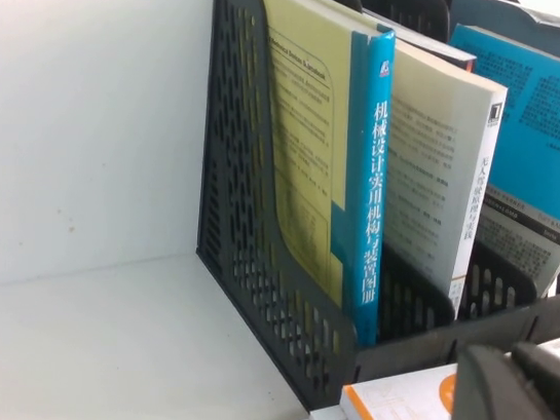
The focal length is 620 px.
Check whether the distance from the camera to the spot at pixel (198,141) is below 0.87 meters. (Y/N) Y
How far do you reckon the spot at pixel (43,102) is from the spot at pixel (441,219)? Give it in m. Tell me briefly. Estimated: 0.311 meters.
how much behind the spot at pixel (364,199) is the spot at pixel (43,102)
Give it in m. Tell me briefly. It's 0.109 meters farther away.
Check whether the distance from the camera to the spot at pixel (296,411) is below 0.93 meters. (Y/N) Y
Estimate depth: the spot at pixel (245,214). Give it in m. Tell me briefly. Depth: 0.513 meters.
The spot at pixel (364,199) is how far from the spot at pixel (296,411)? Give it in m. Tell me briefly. Around 0.194 meters, point to point.
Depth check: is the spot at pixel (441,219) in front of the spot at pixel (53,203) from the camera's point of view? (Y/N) Y
